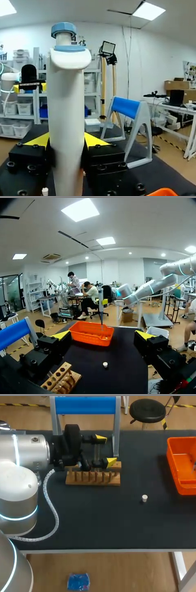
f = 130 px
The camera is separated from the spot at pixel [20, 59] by 1.89 m.
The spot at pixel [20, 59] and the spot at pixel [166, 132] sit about 3.52 m from each other.
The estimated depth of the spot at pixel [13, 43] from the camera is 2.22 m.
